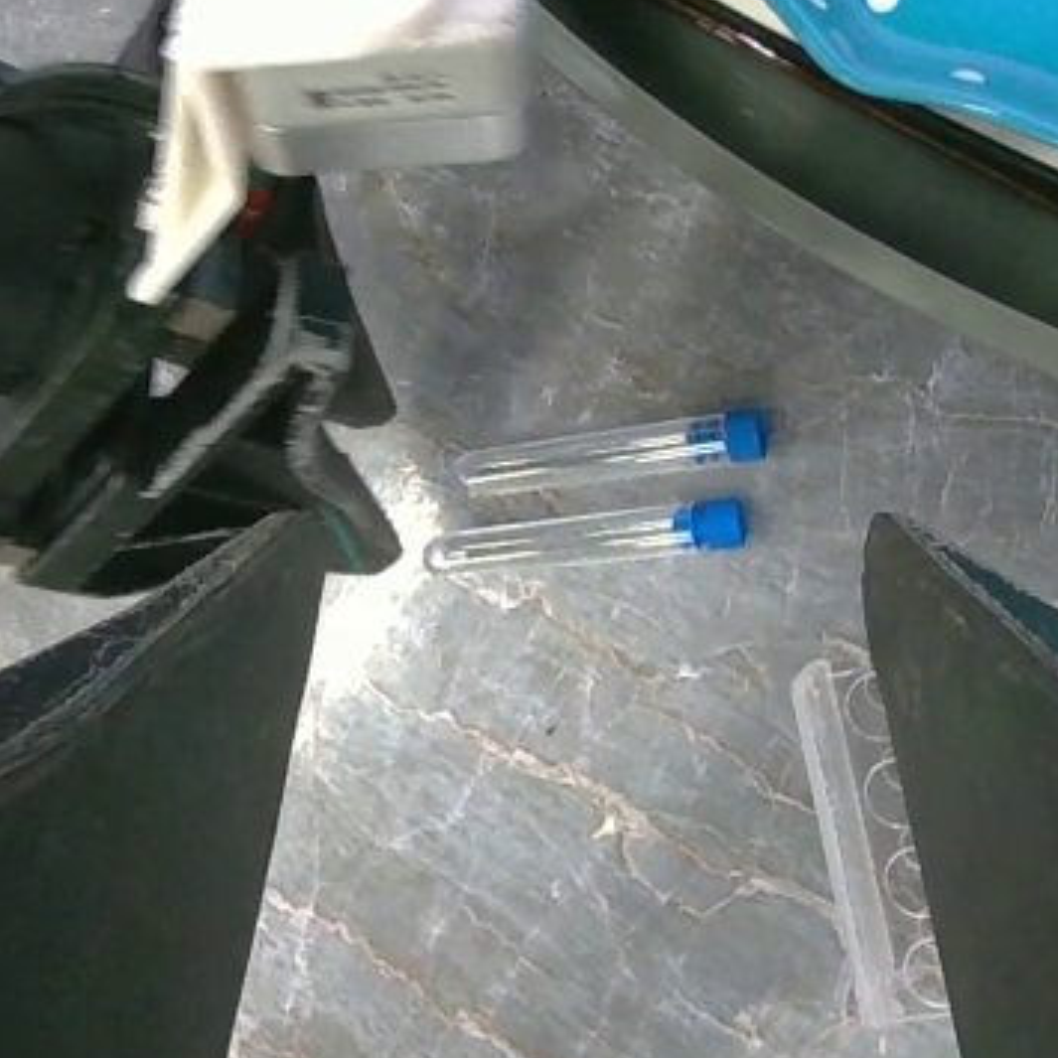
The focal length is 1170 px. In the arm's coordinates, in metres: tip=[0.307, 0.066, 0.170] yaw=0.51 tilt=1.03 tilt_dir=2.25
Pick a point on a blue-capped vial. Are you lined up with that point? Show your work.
Blue-capped vial: pixel (734, 439)
Where the gripper would land, going straight down: (759, 545)
Offset right in the image ~ -0.004 m
Offset up in the image ~ 0.026 m
Image right, in the arm's axes = (cos(yaw), sin(yaw)) = (cos(0.51), sin(0.51)) = (0.873, 0.488)
Image up, in the arm's axes = (-sin(yaw), cos(yaw)) = (-0.488, 0.873)
Move = offset right * image right + offset up * image up = -0.004 * (0.873, 0.488) + 0.026 * (-0.488, 0.873) = (-0.016, 0.021) m
New position = tip + move = (0.307, 0.066) + (-0.016, 0.021) = (0.291, 0.087) m
Length of the move = sqrt((-0.016)**2 + 0.021**2) = 0.026 m
Lined up (within 0.02 m)? 0.026 >= 0.02, so no
